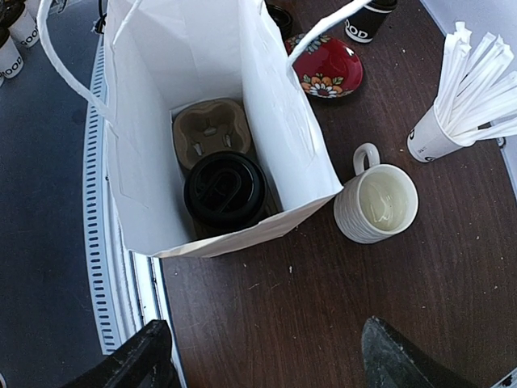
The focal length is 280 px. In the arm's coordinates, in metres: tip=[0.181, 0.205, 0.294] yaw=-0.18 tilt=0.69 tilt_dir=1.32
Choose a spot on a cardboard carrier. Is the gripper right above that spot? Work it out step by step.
Cardboard carrier: at (212, 129)
Going straight down, the gripper lands at: (254, 286)
Error right in the image ~ -0.065 m
Error up in the image ~ 0.234 m
Image right, in the arm's axes = (cos(yaw), sin(yaw)) = (cos(-0.18), sin(-0.18)) = (0.984, -0.179)
Image up, in the arm's axes = (-sin(yaw), cos(yaw)) = (0.179, 0.984)
Move = error right * image right + error up * image up = -0.065 * (0.984, -0.179) + 0.234 * (0.179, 0.984) = (-0.022, 0.242) m
Goal = tip + move = (0.181, 0.205) + (-0.022, 0.242) = (0.159, 0.447) m
Length of the move = sqrt((-0.022)**2 + 0.242**2) = 0.243 m
Lined up (within 0.02 m)? 0.243 >= 0.02, so no
